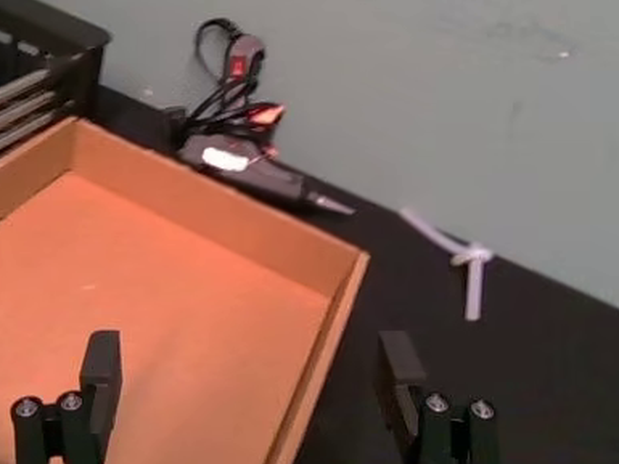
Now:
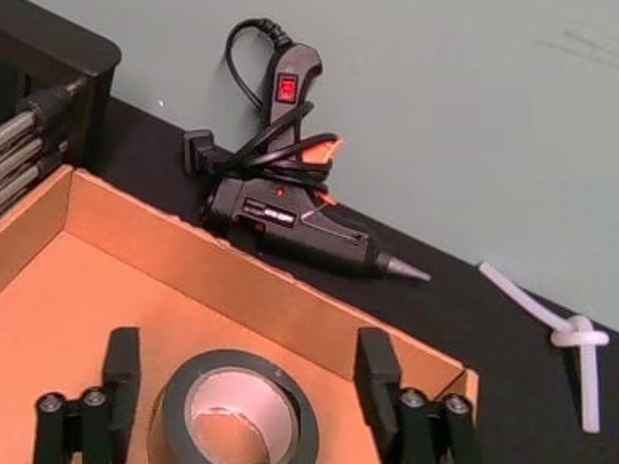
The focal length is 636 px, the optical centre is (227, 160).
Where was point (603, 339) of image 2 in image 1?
[488, 256]
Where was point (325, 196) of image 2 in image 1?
[270, 149]
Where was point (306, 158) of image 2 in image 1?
[253, 118]
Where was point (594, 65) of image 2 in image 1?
[461, 40]
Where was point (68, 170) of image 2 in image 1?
[72, 120]
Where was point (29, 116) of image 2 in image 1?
[45, 72]
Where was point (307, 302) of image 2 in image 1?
[246, 211]
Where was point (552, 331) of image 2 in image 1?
[452, 255]
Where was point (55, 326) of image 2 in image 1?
[61, 227]
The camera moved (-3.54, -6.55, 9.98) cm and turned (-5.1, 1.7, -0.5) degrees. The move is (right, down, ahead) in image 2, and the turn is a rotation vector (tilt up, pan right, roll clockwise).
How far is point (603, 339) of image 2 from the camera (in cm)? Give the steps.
Same point in image 1: (488, 256)
Lens distortion: small
With the camera's turn undone = (488, 256) rotated by (5.1, -1.7, 0.5) degrees = (463, 200)
Disparity in x = 463 - 603 = -140 px
Pixels from centre = 463 - 227 = 236 px
Depth = (focal length * move right - pixels from centre * move ahead) / disparity = (636 * (-3.54) - 236 * 9.98) / (-140) = (-2251.44 - 2355.28) / (-140) = -4606.72 / (-140) = 32.9 cm
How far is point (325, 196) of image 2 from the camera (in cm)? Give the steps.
Same point in image 1: (270, 149)
Lens distortion: small
With the camera's turn undone = (270, 149) rotated by (5.1, -1.7, 0.5) degrees = (252, 92)
Disparity in y = 92 - 196 = -104 px
Pixels from centre = 92 - 160 = -68 px
Depth = (focal length * move down - pixels from centre * move ahead) / disparity = (636 * (-6.55) - (-68) * 9.98) / (-104) = (-4165.8 - (-678.64)) / (-104) = -3487.16 / (-104) = 33.5 cm
